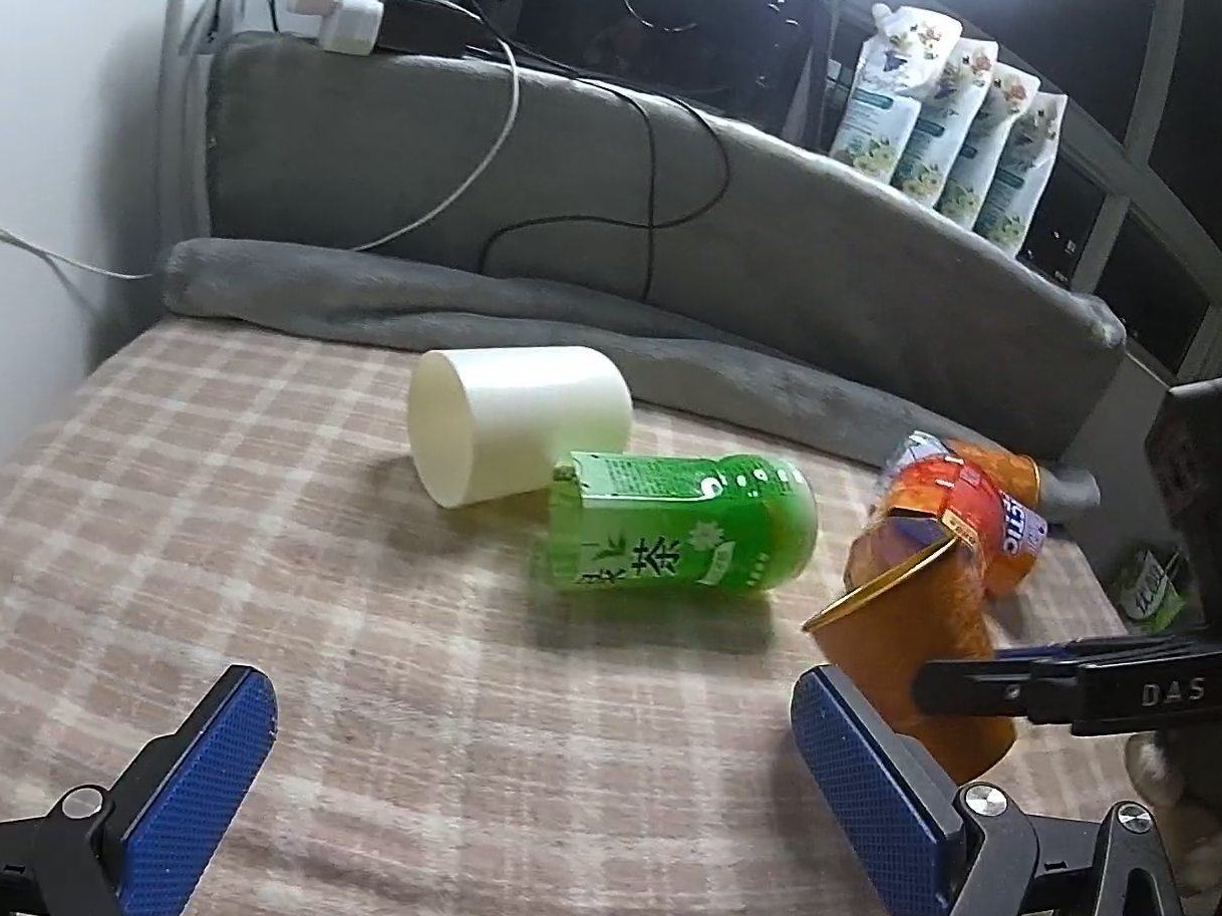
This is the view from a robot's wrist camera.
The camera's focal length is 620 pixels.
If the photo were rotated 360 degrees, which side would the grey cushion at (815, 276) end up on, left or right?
right
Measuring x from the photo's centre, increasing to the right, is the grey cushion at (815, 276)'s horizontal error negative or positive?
positive
